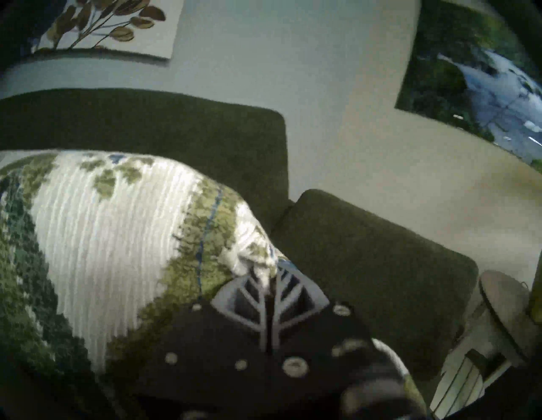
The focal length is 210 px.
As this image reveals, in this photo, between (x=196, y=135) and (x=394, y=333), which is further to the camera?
(x=196, y=135)

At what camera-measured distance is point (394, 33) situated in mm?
1029

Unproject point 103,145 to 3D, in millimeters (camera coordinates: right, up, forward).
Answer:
(-278, 109, 300)

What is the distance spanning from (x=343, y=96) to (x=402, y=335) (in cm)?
141.6

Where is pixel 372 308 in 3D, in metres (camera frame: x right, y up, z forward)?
(0.196, -0.188, 0.373)

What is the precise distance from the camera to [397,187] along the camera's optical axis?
1267 mm

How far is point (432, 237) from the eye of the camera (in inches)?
45.33

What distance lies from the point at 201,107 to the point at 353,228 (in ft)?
1.45

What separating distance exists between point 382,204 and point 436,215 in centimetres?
34.1

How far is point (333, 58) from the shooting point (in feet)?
3.51

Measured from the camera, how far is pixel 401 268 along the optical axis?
1.273 feet

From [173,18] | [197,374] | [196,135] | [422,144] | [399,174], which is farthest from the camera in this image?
[399,174]

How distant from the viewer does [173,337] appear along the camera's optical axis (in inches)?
2.46

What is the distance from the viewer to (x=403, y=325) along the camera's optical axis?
0.34 m

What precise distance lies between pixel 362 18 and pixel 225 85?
42.11 inches

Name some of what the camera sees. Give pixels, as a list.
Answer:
- pillow (103, 234)

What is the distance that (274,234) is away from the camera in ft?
1.84
